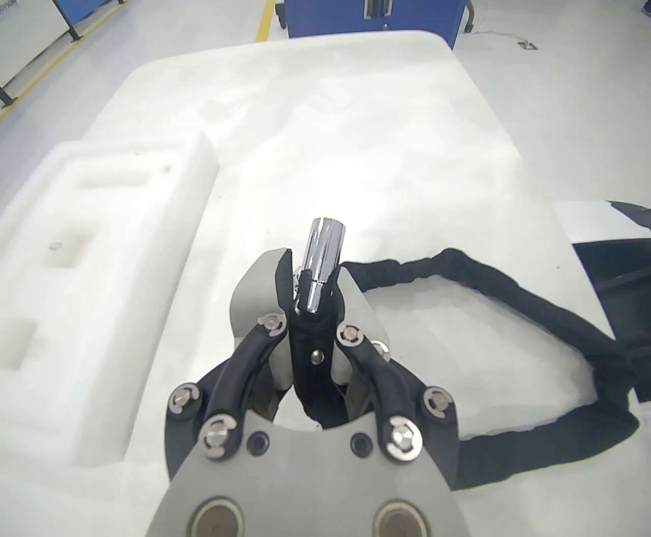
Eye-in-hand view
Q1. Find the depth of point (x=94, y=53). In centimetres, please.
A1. 222.6 centimetres

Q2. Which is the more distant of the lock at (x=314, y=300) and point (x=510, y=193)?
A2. Point (x=510, y=193)

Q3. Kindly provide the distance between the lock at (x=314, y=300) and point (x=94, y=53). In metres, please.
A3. 3.848 metres

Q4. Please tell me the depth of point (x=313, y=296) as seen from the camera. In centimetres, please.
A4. 11.2 centimetres

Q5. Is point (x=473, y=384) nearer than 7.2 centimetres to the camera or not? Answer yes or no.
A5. No

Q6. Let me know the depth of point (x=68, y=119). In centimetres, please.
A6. 160.7 centimetres

